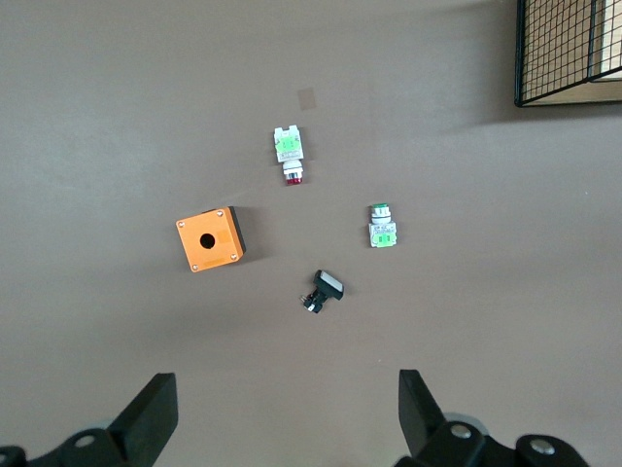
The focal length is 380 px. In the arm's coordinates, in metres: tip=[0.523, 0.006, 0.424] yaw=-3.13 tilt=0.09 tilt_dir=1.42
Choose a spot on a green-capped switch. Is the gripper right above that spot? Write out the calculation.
Green-capped switch: at (380, 226)
Where the gripper would land: (311, 229)
Gap right in the image ≈ 0.104 m
Gap up in the image ≈ 0.008 m
Image right, in the arm's axes = (cos(yaw), sin(yaw)) = (cos(-3.13), sin(-3.13)) = (-1.000, -0.012)
Image up, in the arm's axes = (-sin(yaw), cos(yaw)) = (0.012, -1.000)
Move = gap right × image right + gap up × image up = 0.104 × (-1.000, -0.012) + 0.008 × (0.012, -1.000) = (-0.104, -0.009) m
Target = tip + move = (0.523, 0.006) + (-0.104, -0.009) = (0.419, -0.003) m
Distance to move = √((-0.104)² + (-0.009)²) = 0.104 m
Lined up (within 0.02 m)? 0.104 ≥ 0.02, so no
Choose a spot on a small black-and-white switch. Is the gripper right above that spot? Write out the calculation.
Small black-and-white switch: at (325, 290)
Where the gripper would land: (311, 229)
Gap right in the image ≈ 0.020 m
Gap up in the image ≈ -0.088 m
Image right, in the arm's axes = (cos(yaw), sin(yaw)) = (cos(-3.13), sin(-3.13)) = (-1.000, -0.012)
Image up, in the arm's axes = (-sin(yaw), cos(yaw)) = (0.012, -1.000)
Move = gap right × image right + gap up × image up = 0.020 × (-1.000, -0.012) + (-0.088) × (0.012, -1.000) = (-0.021, 0.088) m
Target = tip + move = (0.523, 0.006) + (-0.021, 0.088) = (0.502, 0.094) m
Distance to move = √((-0.021)² + 0.088²) = 0.090 m
Lined up (within 0.02 m)? 0.090 ≥ 0.02, so no
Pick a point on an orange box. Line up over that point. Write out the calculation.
Orange box: at (209, 240)
Where the gripper would land: (311, 229)
Gap right in the image ≈ -0.145 m
Gap up in the image ≈ -0.004 m
Image right, in the arm's axes = (cos(yaw), sin(yaw)) = (cos(-3.13), sin(-3.13)) = (-1.000, -0.012)
Image up, in the arm's axes = (-sin(yaw), cos(yaw)) = (0.012, -1.000)
Move = gap right × image right + gap up × image up = -0.145 × (-1.000, -0.012) + (-0.004) × (0.012, -1.000) = (0.145, 0.006) m
Target = tip + move = (0.523, 0.006) + (0.145, 0.006) = (0.668, 0.012) m
Distance to move = √(0.145² + 0.006²) = 0.145 m
Lined up before moving (within 0.02 m)? 0.145 ≥ 0.02, so no
